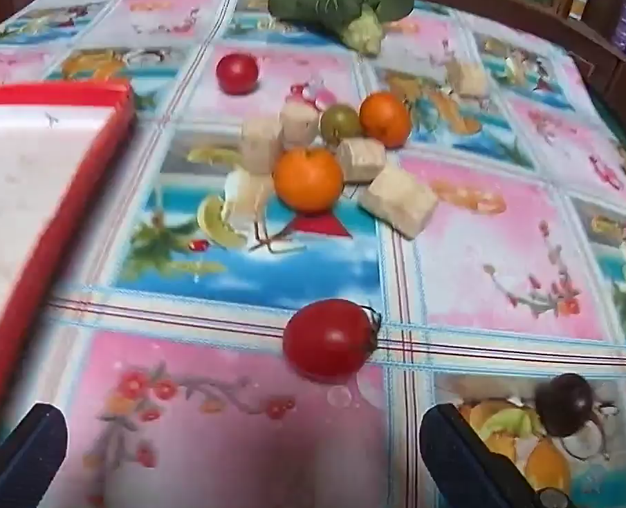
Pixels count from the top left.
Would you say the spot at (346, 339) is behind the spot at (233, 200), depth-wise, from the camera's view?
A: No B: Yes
A
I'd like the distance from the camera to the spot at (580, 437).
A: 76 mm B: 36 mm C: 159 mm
C
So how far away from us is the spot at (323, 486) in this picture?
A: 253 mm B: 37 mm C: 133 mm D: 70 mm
C
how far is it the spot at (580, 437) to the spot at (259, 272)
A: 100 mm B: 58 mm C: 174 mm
C
